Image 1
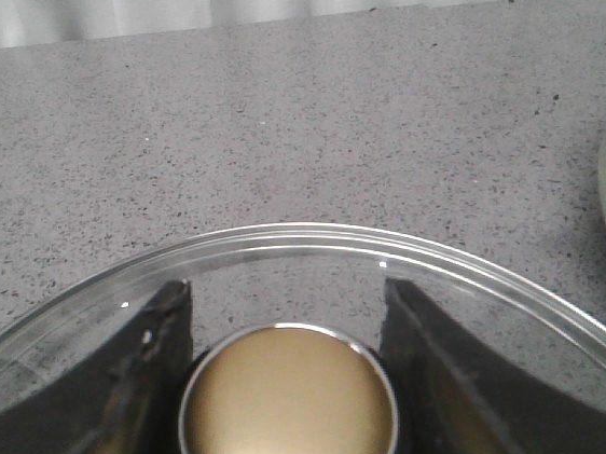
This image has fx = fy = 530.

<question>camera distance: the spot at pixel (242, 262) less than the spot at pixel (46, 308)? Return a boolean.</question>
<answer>false</answer>
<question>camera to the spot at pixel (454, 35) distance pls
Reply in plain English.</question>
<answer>About 43 cm.</answer>
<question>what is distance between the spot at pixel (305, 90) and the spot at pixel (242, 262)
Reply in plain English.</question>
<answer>About 18 cm apart.</answer>
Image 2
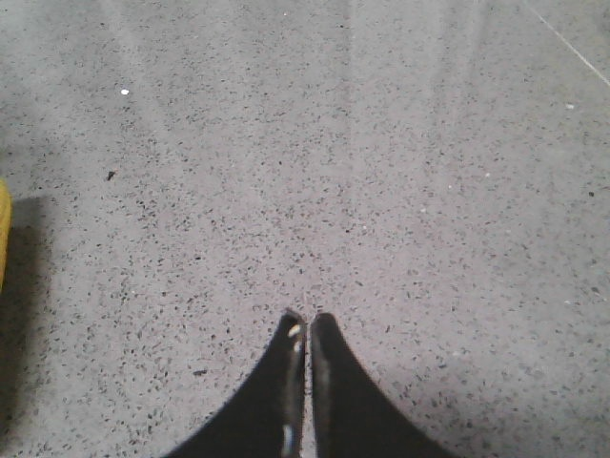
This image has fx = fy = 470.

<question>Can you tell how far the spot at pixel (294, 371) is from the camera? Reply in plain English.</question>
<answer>9 cm from the camera.</answer>
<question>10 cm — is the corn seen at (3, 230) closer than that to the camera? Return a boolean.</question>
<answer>false</answer>
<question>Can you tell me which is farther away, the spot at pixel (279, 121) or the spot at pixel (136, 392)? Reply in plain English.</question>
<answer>The spot at pixel (279, 121), I'd say.</answer>
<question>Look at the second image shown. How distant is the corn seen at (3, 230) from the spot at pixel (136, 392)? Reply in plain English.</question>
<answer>12 cm or so.</answer>
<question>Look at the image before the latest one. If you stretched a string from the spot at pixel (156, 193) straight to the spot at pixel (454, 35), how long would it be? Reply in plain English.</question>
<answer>They're about 29 cm apart.</answer>
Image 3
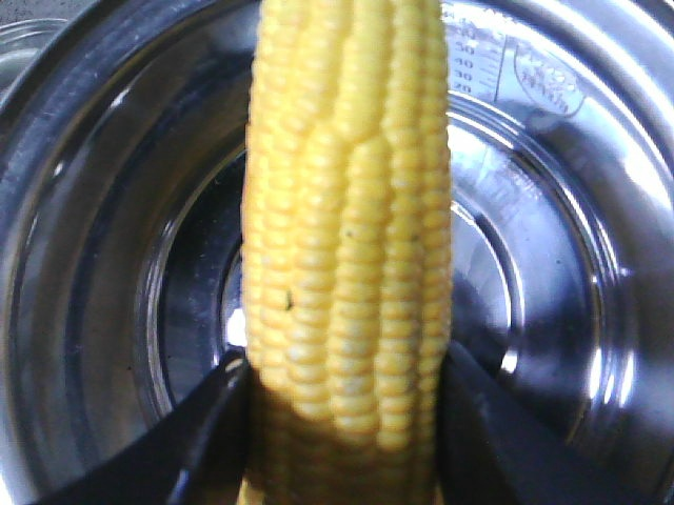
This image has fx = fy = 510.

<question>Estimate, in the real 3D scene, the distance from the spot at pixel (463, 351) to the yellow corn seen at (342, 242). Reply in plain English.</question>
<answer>Best guess: 3 cm.</answer>
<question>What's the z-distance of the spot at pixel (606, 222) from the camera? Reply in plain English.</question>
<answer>17 cm, roughly.</answer>
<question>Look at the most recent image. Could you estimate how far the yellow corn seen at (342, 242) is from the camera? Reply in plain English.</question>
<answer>Somewhere near 9 cm.</answer>
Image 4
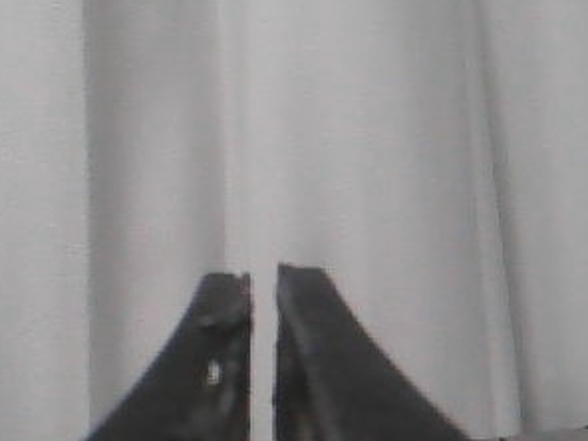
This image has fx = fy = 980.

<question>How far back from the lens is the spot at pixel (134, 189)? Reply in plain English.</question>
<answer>I'd say 65 cm.</answer>
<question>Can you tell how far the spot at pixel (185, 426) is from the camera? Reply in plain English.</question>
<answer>That's 8 cm.</answer>
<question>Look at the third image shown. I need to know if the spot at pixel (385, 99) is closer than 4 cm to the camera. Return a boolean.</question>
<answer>false</answer>
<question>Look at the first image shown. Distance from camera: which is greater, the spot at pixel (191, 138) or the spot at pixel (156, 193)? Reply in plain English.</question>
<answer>The farther one is the spot at pixel (191, 138).</answer>
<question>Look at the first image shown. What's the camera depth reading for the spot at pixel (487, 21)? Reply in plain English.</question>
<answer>The camera is 45 cm from the spot at pixel (487, 21).</answer>
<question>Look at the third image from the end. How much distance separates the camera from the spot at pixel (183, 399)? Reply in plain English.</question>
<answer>Maybe 21 cm.</answer>
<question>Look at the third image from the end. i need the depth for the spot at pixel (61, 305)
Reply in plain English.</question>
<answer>Somewhere near 24 cm.</answer>
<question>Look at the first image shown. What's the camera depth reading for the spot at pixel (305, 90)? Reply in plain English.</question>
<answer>About 37 cm.</answer>
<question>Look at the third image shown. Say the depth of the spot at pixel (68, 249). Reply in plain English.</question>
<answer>Estimated at 18 cm.</answer>
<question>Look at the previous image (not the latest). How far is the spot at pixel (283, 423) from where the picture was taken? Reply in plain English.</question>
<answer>Roughly 9 cm.</answer>
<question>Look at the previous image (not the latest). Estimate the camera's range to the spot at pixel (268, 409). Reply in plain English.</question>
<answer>Roughly 9 cm.</answer>
